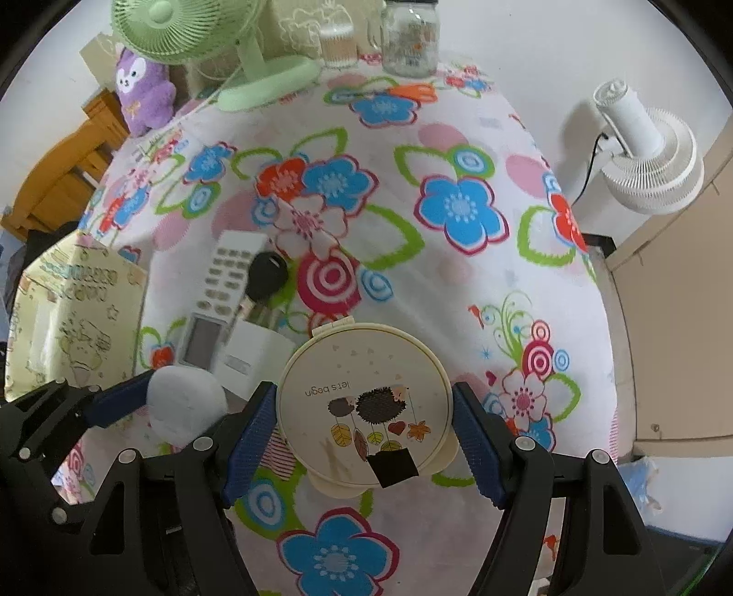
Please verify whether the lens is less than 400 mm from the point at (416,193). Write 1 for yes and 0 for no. 1
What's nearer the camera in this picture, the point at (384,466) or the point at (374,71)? point at (384,466)
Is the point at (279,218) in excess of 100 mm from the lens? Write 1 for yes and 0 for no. 1
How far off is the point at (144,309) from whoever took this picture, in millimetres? 213
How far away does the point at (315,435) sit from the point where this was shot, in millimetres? 110
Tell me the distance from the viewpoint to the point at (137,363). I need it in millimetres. 198
